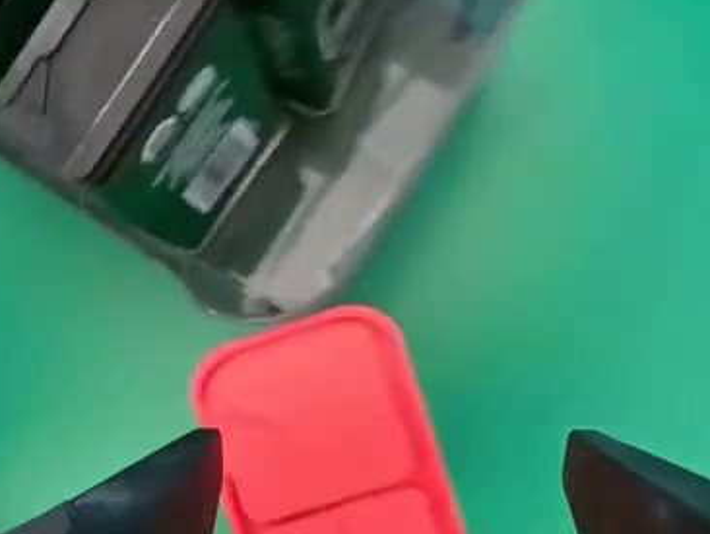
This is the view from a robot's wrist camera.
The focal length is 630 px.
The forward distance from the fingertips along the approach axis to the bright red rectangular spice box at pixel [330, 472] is 0.025 metres.
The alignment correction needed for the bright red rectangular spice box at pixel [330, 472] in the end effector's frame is 0.007 metres left and 0.018 metres down.
